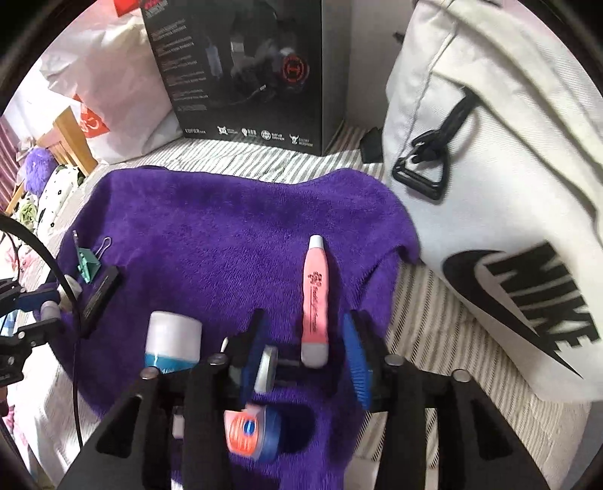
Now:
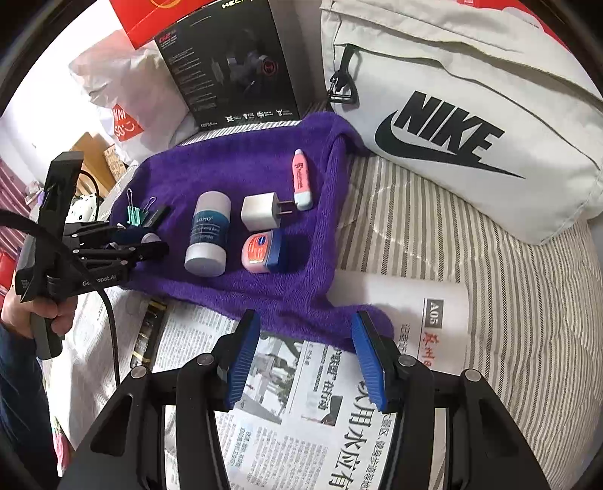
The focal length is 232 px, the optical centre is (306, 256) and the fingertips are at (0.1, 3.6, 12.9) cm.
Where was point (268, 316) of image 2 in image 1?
out of view
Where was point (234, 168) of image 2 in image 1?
[213, 234]
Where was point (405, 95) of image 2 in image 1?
[530, 238]
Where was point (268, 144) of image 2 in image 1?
[269, 211]
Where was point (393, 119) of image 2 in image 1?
[487, 258]
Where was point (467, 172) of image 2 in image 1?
[535, 353]
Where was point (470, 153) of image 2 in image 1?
[553, 342]
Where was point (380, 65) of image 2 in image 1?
[507, 156]
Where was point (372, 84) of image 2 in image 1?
[486, 185]
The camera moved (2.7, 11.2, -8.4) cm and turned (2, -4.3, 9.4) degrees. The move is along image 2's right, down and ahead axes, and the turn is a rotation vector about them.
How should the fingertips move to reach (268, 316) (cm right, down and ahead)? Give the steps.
Match in image 1: out of view, so can't triangulate
Estimated depth ≈ 14.1 cm
Right of the camera ≈ -2.4 cm
Down from the camera ≈ 3.8 cm
From the fingertips = (right, down, depth) − fingertips = (-2.4, 3.8, 14.1) − (0.1, 3.6, 12.9) = (-2.5, 0.2, 1.2) cm
Would the fingertips close on that exact spot? maybe
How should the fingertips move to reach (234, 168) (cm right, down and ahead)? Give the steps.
Match in image 1: (213, 234)
Lens distortion: too large to triangulate
Estimated depth ≈ 27.2 cm
Right of the camera ≈ -9.2 cm
Down from the camera ≈ -11.3 cm
From the fingertips = (right, down, depth) − fingertips = (-9.2, -11.3, 27.2) − (0.1, 3.6, 12.9) = (-9.3, -14.9, 14.3) cm
Would the fingertips close on that exact spot? no
